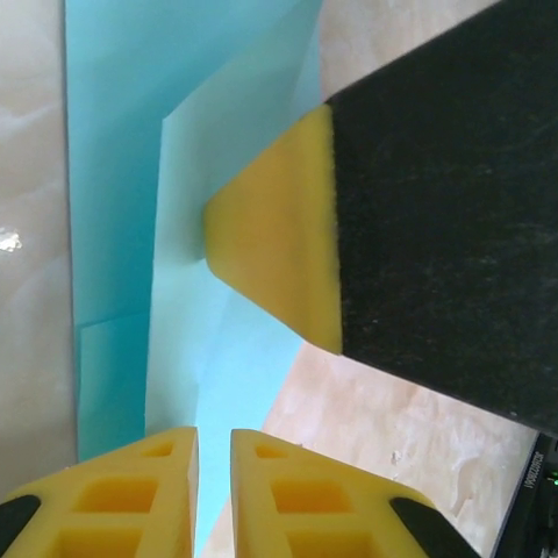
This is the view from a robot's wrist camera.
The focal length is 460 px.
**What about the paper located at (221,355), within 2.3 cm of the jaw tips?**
nope

